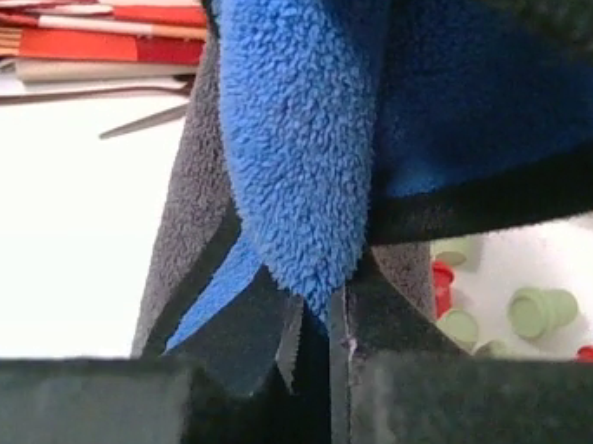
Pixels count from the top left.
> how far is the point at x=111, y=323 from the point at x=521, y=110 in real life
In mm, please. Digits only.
367
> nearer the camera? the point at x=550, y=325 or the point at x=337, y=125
point at x=337, y=125
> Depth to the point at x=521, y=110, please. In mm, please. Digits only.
96
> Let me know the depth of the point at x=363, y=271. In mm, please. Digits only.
109
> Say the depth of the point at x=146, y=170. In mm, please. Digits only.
515
